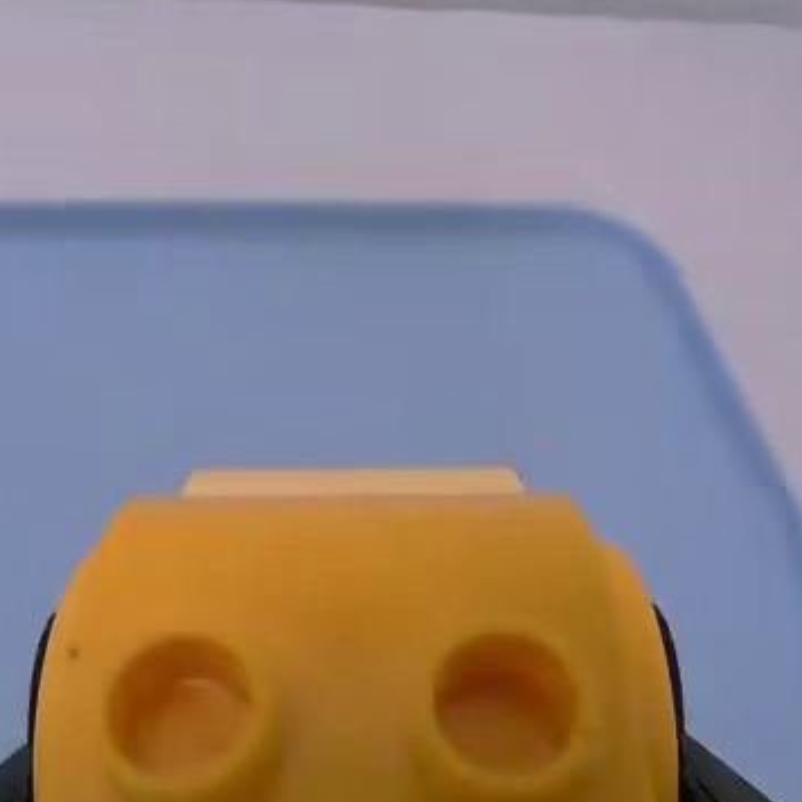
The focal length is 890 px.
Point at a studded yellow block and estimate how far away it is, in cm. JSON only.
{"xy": [357, 737], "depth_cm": 6.3}
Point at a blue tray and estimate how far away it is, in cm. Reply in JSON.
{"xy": [21, 366], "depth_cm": 25.1}
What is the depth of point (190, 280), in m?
0.280
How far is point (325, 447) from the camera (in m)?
0.253
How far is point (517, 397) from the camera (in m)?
0.276
